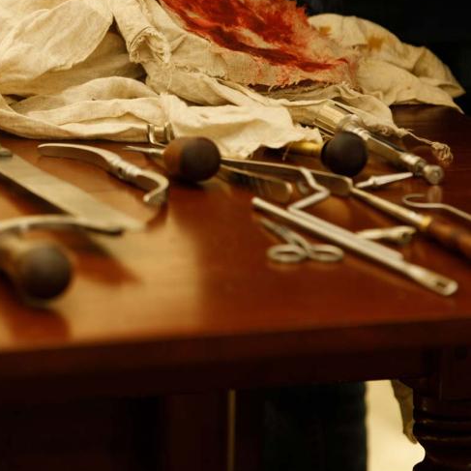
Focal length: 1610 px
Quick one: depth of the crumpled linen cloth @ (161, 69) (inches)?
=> Approximately 49.3 inches
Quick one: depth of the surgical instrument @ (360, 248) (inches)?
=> Approximately 36.8 inches
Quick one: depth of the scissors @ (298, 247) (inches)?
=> Approximately 36.9 inches
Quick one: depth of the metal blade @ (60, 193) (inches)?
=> Approximately 39.1 inches
